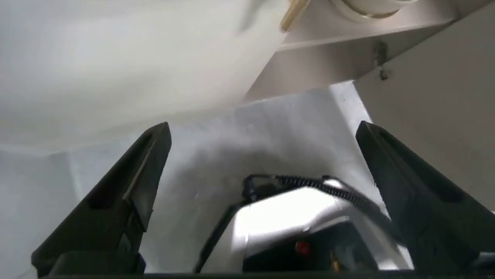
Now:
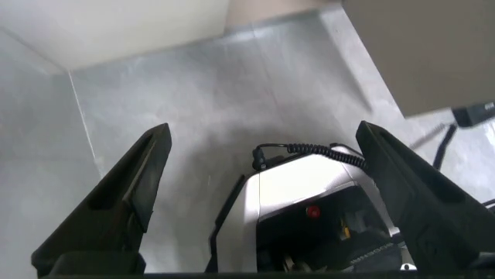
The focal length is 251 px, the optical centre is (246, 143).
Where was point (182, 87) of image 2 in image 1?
[186, 160]
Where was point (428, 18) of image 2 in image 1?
[444, 121]
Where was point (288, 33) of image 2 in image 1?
[297, 102]
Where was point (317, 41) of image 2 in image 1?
[325, 111]
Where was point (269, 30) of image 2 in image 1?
[277, 99]
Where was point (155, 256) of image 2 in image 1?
out of view
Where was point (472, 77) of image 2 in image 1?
[488, 186]
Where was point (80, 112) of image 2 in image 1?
[74, 188]
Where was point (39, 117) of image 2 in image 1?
[30, 221]
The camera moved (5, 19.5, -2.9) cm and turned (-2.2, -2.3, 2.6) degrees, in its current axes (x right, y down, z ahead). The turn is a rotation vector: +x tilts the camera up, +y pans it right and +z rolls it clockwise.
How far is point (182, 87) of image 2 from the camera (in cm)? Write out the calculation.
Same point in image 1: (186, 160)
Lens distortion: small
Corrected for the turn = (186, 160) rotated by (2.2, 2.3, -2.6) degrees = (197, 153)
Parallax in y = 153 - 87 = 66 px
Pixels from centre = 153 - 143 = 10 px
Depth = (focal length * move down - pixels from centre * move ahead) / parallax = (251 * 19.5 - 10 * (-2.9)) / 66 = (4894.5 - (-29)) / 66 = 4923.5 / 66 = 74.6 cm
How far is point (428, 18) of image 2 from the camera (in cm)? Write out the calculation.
Same point in image 1: (444, 121)
Lens distortion: small
Corrected for the turn = (444, 121) rotated by (2.2, 2.3, -2.6) degrees = (460, 101)
Parallax in y = 101 - 18 = 83 px
Pixels from centre = 101 - 143 = -42 px
Depth = (focal length * move down - pixels from centre * move ahead) / parallax = (251 * 19.5 - (-42) * (-2.9)) / 83 = (4894.5 - 121.8) / 83 = 4772.7 / 83 = 57.5 cm
